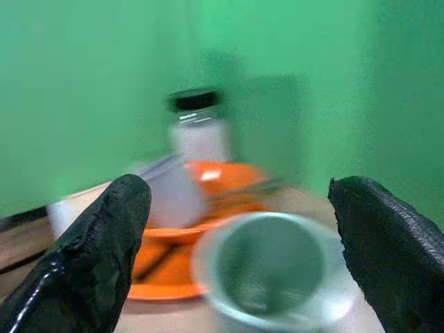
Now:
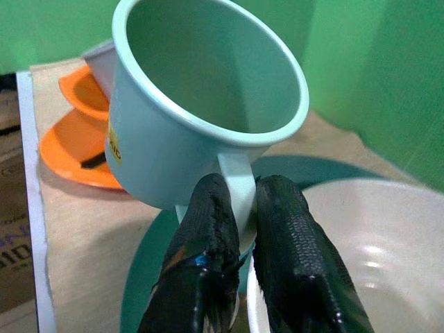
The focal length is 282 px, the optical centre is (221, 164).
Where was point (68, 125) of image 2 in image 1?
hidden
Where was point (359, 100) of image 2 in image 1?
hidden
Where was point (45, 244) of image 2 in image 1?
out of view
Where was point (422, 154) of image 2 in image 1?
[439, 223]
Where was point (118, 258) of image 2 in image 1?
out of view
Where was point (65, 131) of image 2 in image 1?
hidden
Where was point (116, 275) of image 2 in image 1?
out of view
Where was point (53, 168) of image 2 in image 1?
hidden
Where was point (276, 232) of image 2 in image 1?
on the gripper
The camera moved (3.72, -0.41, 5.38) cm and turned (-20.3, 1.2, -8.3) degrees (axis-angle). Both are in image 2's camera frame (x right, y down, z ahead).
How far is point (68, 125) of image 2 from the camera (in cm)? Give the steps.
Same point in image 1: hidden, so can't triangulate
Depth by eye ≈ 31.1 cm
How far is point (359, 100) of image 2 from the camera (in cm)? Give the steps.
Same point in image 1: hidden, so can't triangulate
Depth by eye ≈ 26.5 cm
